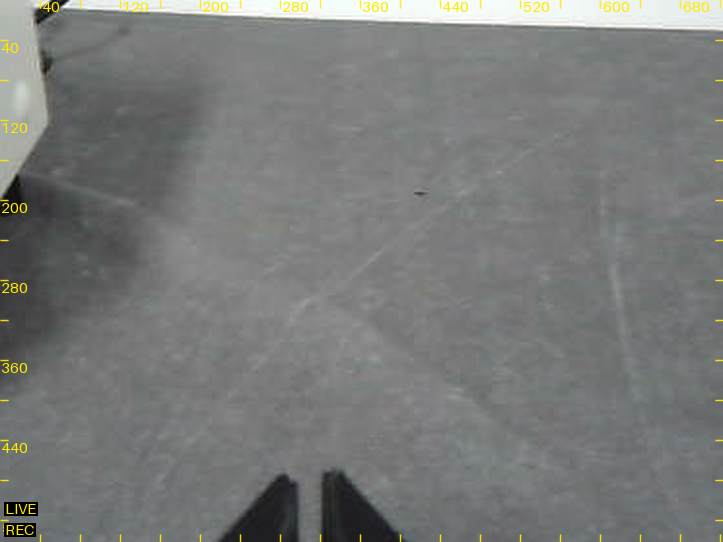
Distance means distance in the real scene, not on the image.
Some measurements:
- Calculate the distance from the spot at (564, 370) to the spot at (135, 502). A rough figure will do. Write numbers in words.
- Seventeen centimetres.
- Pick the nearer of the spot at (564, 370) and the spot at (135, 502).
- The spot at (135, 502).
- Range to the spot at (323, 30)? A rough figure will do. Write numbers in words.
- Sixty-six centimetres.
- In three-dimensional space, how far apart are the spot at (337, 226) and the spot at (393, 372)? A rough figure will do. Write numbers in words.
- Eleven centimetres.
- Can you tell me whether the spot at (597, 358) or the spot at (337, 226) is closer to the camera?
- The spot at (597, 358).
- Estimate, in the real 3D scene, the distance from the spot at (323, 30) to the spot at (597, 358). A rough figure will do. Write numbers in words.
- Forty centimetres.
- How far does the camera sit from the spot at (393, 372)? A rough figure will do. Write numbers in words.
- Thirty-three centimetres.
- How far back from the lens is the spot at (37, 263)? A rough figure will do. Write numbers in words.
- Thirty-seven centimetres.
